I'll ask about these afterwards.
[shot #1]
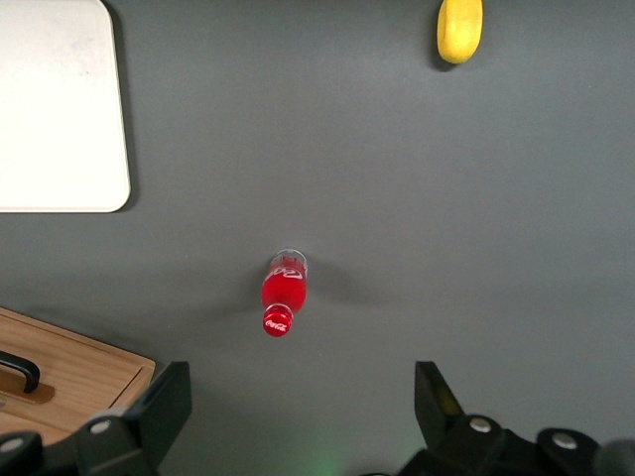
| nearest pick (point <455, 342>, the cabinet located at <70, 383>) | the cabinet located at <70, 383> |
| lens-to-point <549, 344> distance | 607 mm |
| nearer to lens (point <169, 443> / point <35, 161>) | point <169, 443> |
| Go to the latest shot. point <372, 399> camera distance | 615 mm |
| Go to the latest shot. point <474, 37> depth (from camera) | 455 mm |
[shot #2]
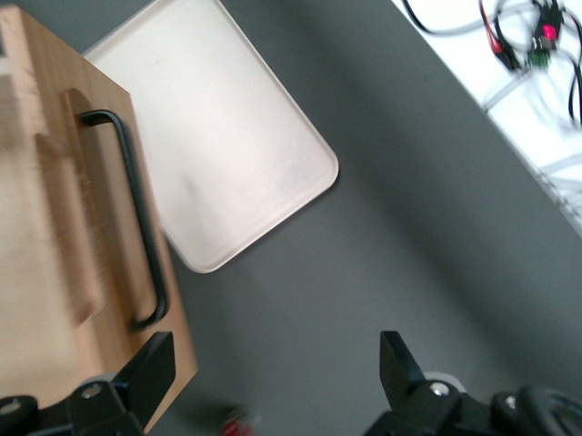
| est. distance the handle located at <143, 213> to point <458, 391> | 265 mm |
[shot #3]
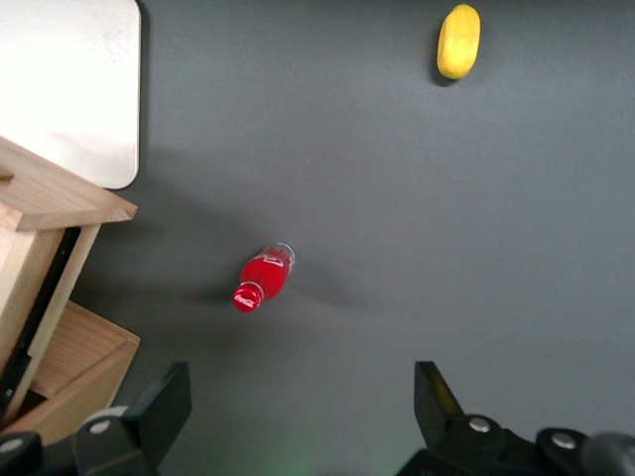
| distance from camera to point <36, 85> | 545 mm |
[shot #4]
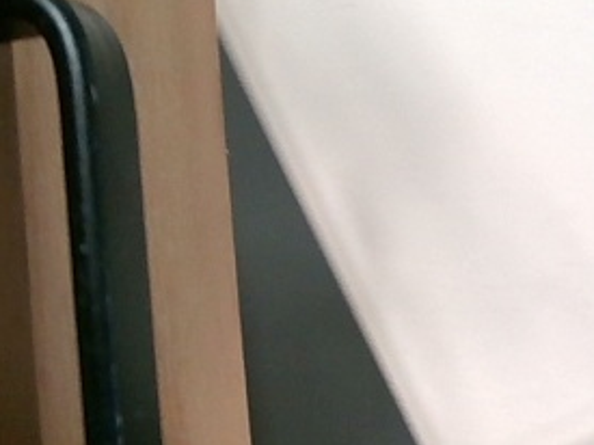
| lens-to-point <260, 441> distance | 431 mm |
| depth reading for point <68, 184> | 142 mm |
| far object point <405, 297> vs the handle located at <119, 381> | point <405, 297> |
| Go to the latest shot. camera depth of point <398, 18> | 410 mm |
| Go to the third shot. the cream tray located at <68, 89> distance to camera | 545 mm |
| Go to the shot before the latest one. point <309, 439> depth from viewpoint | 624 mm |
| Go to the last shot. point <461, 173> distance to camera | 393 mm |
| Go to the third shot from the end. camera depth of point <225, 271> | 528 mm |
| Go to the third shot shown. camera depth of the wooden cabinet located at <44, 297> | 353 mm |
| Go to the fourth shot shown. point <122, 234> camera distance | 144 mm |
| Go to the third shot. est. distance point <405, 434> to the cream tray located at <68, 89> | 736 mm |
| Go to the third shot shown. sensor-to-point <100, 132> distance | 554 mm |
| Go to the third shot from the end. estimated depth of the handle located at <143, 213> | 290 mm |
